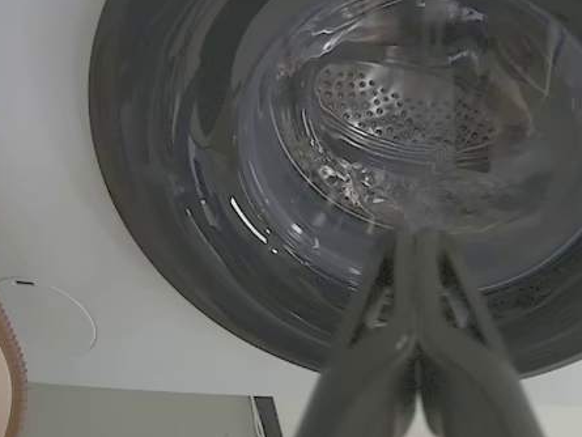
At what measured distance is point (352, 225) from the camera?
61.6 cm

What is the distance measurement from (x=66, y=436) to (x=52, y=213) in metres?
0.413

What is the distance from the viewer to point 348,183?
1.944ft

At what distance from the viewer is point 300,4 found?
1.528ft

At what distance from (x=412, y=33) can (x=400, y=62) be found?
28 mm

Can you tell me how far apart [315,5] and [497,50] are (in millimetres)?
141

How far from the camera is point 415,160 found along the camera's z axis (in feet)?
1.849

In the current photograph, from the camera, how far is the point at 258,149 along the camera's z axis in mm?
565

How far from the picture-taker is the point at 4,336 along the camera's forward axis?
1.920 feet

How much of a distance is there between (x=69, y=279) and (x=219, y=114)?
279mm

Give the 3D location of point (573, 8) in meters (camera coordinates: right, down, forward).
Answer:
(0.191, -0.144, 0.406)

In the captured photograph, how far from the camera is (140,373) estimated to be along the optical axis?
78.4 cm

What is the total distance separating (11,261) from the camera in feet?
2.326

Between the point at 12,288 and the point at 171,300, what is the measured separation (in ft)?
0.566

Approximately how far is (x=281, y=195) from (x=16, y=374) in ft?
0.881

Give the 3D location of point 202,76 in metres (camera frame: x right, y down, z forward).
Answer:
(-0.064, -0.107, 0.502)

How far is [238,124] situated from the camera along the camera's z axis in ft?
1.779

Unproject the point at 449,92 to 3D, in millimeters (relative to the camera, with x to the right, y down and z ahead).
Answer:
(131, -105, 515)
